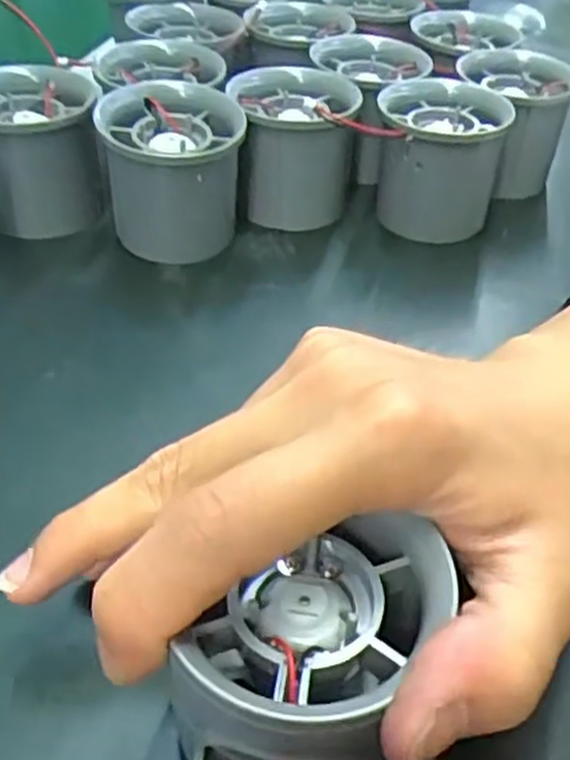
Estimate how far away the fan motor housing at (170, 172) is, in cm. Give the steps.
Opposite edges: (169, 80), (169, 264)
Real size ≈ 7.3 cm
Size in pixels = 264 - 80 = 184 px
Focal length ≈ 780 px
Distance from the camera = focal length * real size / size in pixels = 780 * 7.3 / 184 = 30.9 cm
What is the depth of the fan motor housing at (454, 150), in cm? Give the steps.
Opposite edges: (446, 78), (446, 243)
Real size ≈ 7.2 cm
Size in pixels = 243 - 78 = 165 px
Distance from the camera = focal length * real size / size in pixels = 780 * 7.2 / 165 = 34.0 cm
